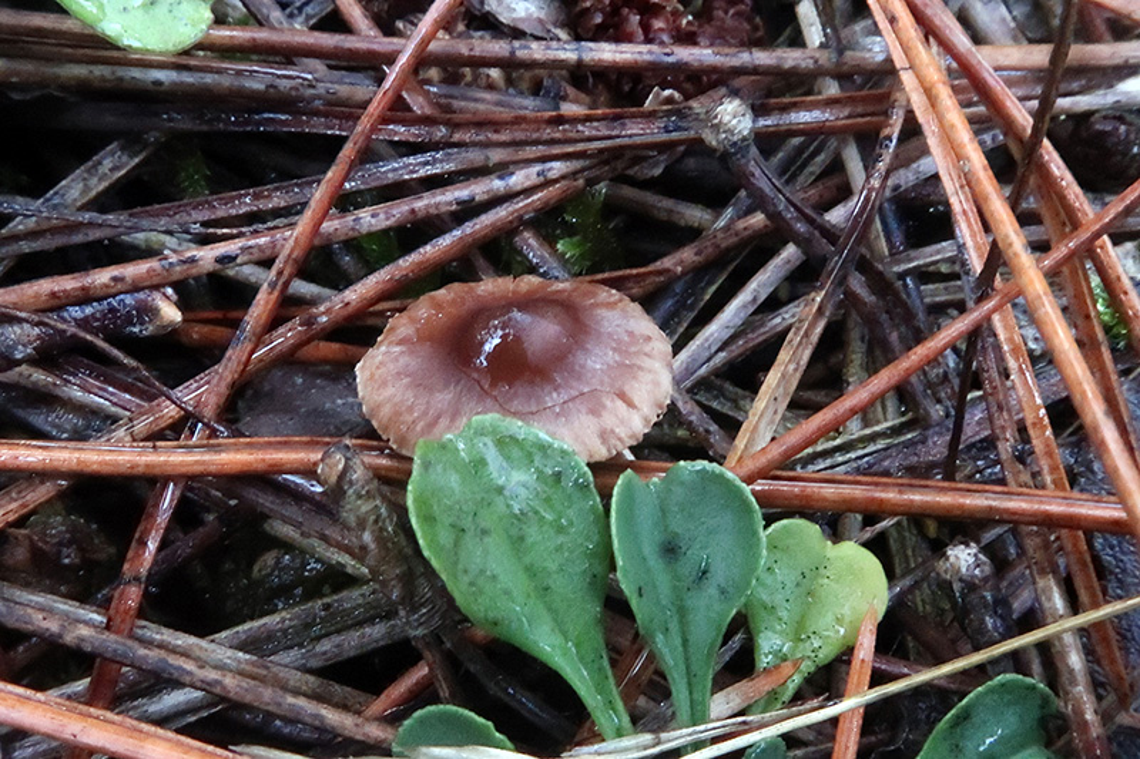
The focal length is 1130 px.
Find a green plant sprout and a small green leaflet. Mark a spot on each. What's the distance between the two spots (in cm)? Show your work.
Green plant sprout: at (660, 556), depth ~ 6.0 cm
Small green leaflet: at (522, 548), depth ~ 6.0 cm
Difference across the image ~ 0.7 cm
Depth difference = 6.0 - 6.0 = 0.0 cm
Straight-line distance = sqrt(difference across the image**2 + depth difference**2) = sqrt(0.7**2 + 0.0**2) = 0.7 cm
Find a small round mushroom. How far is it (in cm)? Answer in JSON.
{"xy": [519, 365], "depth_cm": 7.2}
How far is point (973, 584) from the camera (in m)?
0.065
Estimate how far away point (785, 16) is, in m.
0.099
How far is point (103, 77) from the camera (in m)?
0.080
